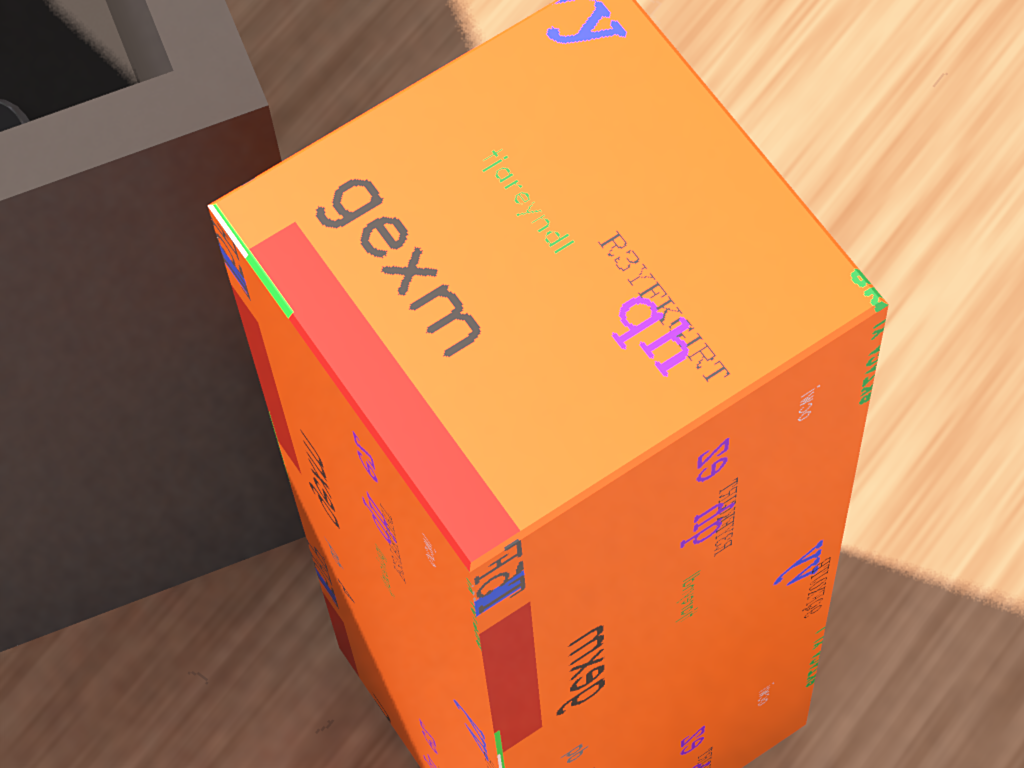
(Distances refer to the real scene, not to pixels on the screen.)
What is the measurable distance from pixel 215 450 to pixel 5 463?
0.149 ft

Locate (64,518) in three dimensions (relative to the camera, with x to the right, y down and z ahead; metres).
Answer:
(-0.087, 0.026, 0.517)

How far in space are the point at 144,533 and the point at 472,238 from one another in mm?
180

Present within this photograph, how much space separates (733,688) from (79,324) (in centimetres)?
13.7

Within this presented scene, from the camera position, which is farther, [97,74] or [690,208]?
[97,74]

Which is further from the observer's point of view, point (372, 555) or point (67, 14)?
point (67, 14)

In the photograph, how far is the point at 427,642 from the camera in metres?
0.43

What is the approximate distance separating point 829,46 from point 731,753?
17.8cm

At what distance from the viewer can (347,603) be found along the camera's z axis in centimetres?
50.1

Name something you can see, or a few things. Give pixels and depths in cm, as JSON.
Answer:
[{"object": "box", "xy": [562, 401], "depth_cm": 36.7}]

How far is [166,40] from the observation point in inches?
16.66

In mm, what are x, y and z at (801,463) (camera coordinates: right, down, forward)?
(44, 12, 406)

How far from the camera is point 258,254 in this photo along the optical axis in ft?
1.24

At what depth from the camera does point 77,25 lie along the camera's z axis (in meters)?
0.62

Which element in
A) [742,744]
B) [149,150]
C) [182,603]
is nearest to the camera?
[149,150]

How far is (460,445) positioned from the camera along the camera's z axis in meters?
0.36

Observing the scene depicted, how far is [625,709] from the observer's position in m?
0.46

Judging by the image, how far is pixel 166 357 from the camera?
0.48m
